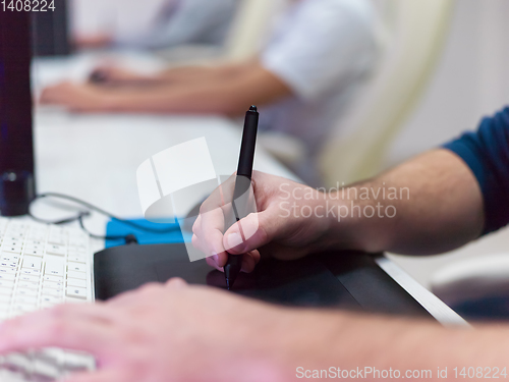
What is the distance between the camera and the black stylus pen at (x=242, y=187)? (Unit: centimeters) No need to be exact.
58 centimeters.
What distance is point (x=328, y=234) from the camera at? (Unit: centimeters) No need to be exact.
60 centimeters.
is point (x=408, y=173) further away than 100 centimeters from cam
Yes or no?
No.
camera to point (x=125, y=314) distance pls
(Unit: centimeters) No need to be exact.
44 centimeters.
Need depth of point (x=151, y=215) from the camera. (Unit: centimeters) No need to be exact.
68 centimeters.
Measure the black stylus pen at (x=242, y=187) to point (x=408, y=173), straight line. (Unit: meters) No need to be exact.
0.20 meters.
